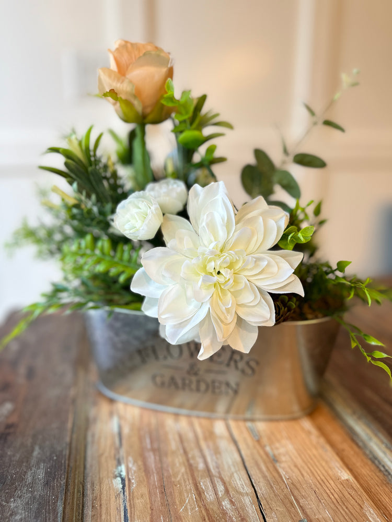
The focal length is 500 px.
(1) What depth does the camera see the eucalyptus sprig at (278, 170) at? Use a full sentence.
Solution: Seen from the camera, the eucalyptus sprig at (278, 170) lies at a depth of 50.2 centimeters.
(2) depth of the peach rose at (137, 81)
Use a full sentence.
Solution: The distance between the lens and the peach rose at (137, 81) is 44.8 centimeters.
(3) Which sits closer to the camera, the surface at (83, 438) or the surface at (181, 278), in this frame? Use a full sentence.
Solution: Comparing how far the surface at (83, 438) and the surface at (181, 278) are from the camera, the nearer is the surface at (181, 278).
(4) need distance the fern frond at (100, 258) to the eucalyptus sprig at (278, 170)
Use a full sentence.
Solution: The segment joining the fern frond at (100, 258) and the eucalyptus sprig at (278, 170) has a length of 20.1 centimeters.
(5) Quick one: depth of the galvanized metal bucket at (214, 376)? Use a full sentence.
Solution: The camera is separated from the galvanized metal bucket at (214, 376) by 51.5 centimeters.
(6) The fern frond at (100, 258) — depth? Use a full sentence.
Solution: Along the camera's viewing axis, the fern frond at (100, 258) is 49.8 centimeters out.
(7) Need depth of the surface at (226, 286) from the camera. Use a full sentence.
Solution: From the viewpoint of this photo, the surface at (226, 286) is 40.4 centimeters away.
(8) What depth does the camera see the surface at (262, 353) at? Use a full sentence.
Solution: The surface at (262, 353) has a depth from the camera of 49.6 centimeters.
